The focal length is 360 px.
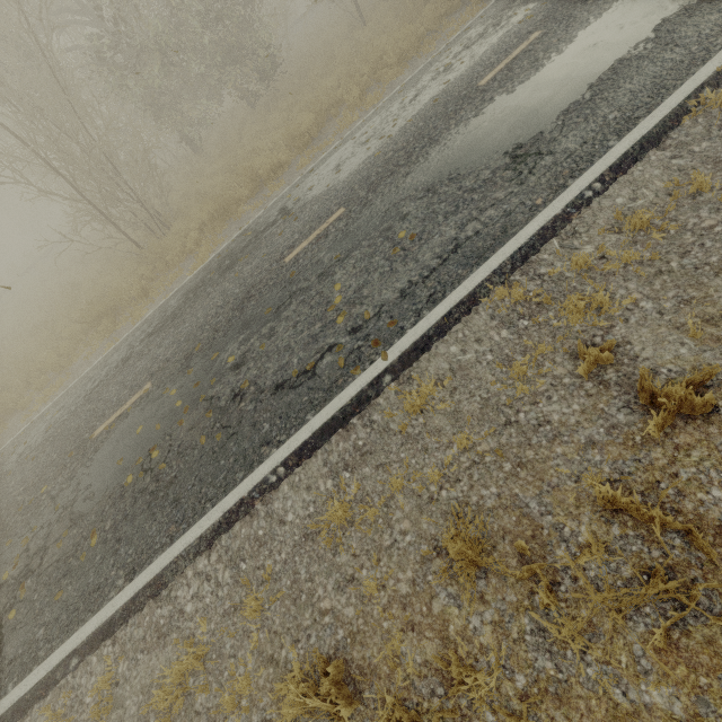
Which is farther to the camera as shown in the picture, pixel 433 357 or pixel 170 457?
pixel 170 457

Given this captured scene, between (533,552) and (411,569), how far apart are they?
0.99 m

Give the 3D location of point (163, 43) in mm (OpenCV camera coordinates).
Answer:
(-6971, -11182, 12711)

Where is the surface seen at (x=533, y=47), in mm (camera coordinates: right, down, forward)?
(3146, -5725, 6602)

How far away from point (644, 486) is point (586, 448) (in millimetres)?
433

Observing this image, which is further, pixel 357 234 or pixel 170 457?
pixel 357 234

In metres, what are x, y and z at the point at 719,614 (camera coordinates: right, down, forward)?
(2.07, 1.47, 2.09)

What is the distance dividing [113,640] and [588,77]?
9718 millimetres

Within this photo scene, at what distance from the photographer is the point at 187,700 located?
3.40 metres

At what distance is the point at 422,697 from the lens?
100 inches

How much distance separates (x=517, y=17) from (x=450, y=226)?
6.59 metres

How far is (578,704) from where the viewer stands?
2168 millimetres

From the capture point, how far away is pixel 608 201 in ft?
13.4

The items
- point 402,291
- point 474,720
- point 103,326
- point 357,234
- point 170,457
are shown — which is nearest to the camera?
point 474,720

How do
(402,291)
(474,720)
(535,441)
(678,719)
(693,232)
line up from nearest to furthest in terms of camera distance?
(678,719)
(474,720)
(535,441)
(693,232)
(402,291)

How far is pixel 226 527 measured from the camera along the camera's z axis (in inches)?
167

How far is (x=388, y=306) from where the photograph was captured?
15.6ft

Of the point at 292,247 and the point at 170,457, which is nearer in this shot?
the point at 170,457

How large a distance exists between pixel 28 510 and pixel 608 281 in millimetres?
9680

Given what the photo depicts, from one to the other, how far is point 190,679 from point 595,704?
3497 mm

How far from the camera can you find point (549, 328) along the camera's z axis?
11.9ft

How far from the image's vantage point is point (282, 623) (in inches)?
132

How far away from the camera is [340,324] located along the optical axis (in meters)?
5.05
